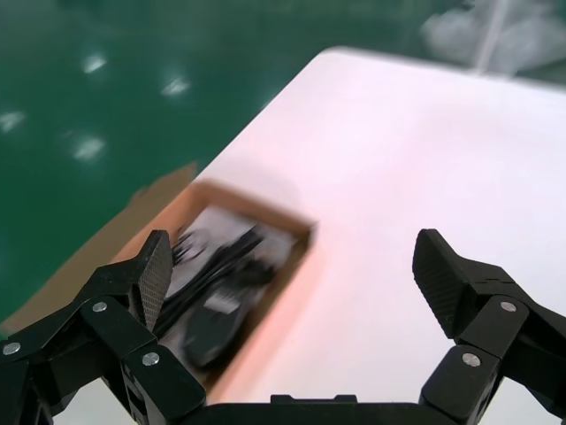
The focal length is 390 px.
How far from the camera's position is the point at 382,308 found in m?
0.443

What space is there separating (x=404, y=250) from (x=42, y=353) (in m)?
0.464

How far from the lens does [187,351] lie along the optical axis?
421 millimetres

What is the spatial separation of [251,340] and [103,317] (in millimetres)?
319

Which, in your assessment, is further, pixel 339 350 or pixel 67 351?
pixel 339 350

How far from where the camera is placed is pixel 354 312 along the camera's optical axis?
44.1cm

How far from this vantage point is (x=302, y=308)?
1.463 ft

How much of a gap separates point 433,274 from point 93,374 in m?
0.114

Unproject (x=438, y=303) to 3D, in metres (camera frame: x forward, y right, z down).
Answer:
(0.136, 0.055, 0.032)

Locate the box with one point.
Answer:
(287, 268)

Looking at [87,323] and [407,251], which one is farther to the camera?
[407,251]

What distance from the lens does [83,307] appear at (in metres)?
0.102

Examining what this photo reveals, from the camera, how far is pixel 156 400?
74 mm

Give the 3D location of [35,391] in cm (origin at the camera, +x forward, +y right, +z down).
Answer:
(8.6, -5.7, 4.1)

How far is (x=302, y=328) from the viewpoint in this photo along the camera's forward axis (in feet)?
1.410

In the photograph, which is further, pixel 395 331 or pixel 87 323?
pixel 395 331

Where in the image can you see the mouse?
[208,328]

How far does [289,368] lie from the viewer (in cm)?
40.0
